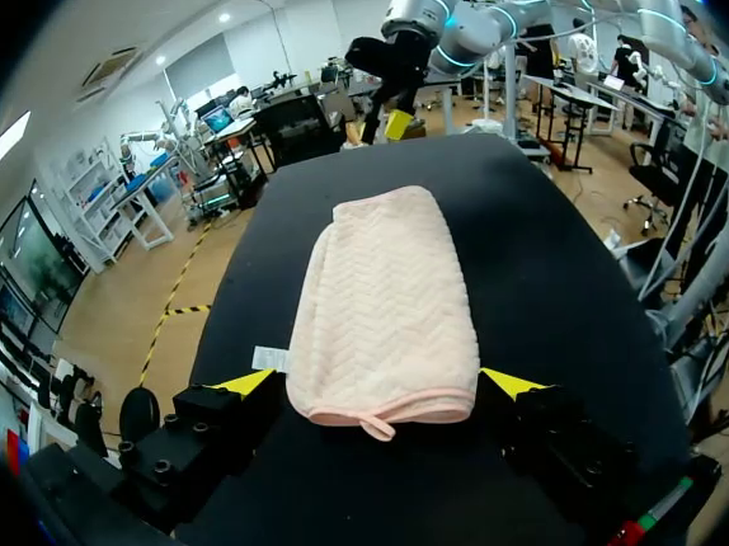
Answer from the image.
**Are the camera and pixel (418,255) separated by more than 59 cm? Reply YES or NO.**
NO.

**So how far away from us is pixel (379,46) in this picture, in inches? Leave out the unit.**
10.2

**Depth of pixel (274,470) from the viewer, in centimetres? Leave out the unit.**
22.1

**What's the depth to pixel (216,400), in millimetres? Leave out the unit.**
71

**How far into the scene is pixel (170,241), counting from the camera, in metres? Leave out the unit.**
2.203

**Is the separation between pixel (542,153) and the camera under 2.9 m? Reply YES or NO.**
YES.

